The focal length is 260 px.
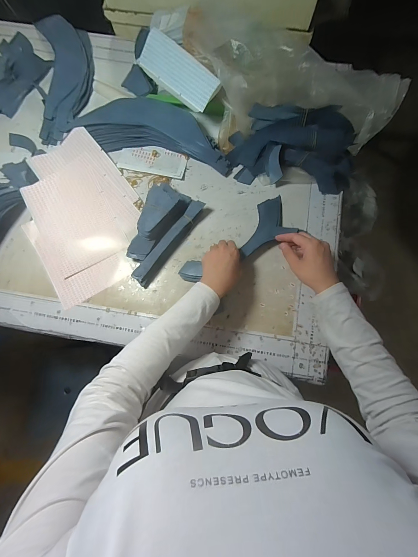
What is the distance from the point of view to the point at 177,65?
1.723 ft

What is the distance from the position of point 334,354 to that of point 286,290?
0.503ft

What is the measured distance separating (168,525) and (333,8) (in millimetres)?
1289

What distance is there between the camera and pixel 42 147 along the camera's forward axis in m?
0.581

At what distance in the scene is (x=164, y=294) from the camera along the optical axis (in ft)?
1.734

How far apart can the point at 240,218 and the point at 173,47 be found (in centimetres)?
36.4

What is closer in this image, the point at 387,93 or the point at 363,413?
the point at 363,413

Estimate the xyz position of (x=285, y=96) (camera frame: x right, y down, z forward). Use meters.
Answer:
(0.148, -0.352, 0.504)

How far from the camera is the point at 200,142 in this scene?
21.13 inches

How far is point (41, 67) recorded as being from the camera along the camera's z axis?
0.605 m

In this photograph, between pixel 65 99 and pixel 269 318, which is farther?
pixel 65 99

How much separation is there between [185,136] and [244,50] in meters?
0.173

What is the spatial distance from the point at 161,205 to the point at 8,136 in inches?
16.51

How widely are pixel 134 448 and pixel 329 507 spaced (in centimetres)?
14.3

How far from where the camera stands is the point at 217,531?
0.501ft

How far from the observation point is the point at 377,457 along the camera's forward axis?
194 mm

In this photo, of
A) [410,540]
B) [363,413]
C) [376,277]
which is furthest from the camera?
[376,277]

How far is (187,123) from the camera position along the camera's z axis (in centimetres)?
53.7

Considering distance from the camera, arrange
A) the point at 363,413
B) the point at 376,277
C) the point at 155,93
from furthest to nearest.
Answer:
the point at 376,277
the point at 155,93
the point at 363,413

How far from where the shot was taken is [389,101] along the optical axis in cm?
49.7

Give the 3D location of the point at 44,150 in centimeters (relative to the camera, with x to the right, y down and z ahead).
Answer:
(-36.1, -28.1, 57.3)

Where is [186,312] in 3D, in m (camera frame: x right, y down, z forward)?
(-0.035, 0.052, 0.403)

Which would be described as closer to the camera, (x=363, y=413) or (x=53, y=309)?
(x=363, y=413)
